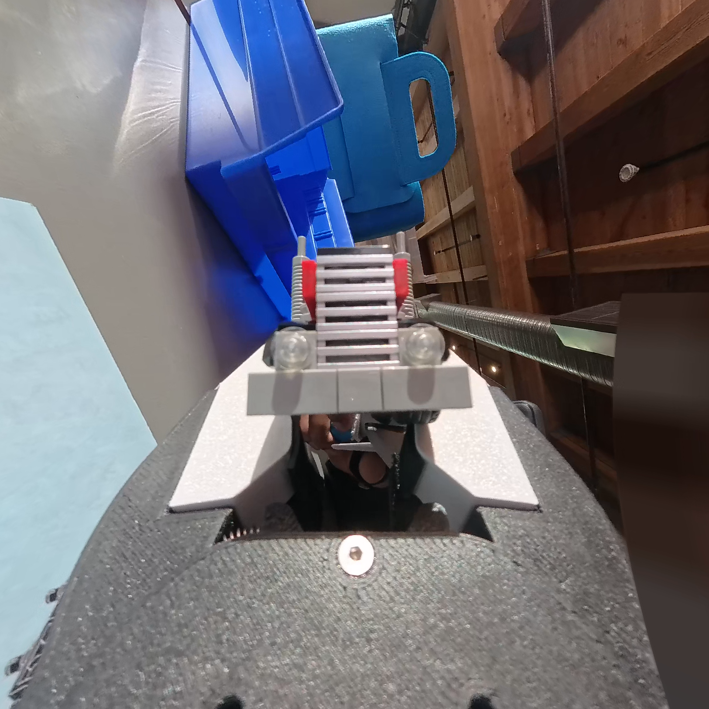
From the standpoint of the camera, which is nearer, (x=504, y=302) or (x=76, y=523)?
(x=76, y=523)

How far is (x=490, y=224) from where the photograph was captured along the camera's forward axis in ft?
11.990

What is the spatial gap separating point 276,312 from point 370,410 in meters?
0.277

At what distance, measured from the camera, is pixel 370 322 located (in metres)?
0.075

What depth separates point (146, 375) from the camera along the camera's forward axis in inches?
4.16

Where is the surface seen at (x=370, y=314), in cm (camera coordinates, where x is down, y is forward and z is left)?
(-1.1, 8.0, -0.4)

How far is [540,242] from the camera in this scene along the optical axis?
3.735m

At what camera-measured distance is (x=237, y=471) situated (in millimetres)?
68

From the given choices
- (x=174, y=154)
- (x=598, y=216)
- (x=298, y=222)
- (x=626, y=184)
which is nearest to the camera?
(x=174, y=154)

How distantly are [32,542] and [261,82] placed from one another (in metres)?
0.261

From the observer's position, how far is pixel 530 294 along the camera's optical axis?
3.859 m

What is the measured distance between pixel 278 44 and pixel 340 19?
6.299 metres

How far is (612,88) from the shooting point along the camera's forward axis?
2164 mm

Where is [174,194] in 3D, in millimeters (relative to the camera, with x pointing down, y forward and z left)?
(-88, 164, 99)

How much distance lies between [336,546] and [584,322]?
2.511 meters

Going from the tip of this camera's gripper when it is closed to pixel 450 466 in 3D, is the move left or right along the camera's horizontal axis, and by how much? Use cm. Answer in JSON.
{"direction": "right", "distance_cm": 2.2}

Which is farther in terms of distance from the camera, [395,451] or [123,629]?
[395,451]

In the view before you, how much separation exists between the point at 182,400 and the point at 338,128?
1.806ft

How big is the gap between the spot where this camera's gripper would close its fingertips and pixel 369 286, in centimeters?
7.3

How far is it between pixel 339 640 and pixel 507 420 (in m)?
0.063

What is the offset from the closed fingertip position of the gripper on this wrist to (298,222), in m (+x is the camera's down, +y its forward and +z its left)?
(-0.168, 0.261, 0.078)

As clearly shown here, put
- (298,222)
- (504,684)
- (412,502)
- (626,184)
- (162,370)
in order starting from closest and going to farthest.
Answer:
1. (504,684)
2. (162,370)
3. (412,502)
4. (298,222)
5. (626,184)

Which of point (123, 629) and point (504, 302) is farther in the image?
point (504, 302)

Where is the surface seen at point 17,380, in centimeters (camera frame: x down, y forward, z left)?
(0.6, 6.6, 7.5)

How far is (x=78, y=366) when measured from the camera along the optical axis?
8.1 cm

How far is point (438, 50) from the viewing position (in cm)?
458.8

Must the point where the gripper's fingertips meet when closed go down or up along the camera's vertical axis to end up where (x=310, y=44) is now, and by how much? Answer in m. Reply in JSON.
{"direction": "up", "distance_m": 0.194}
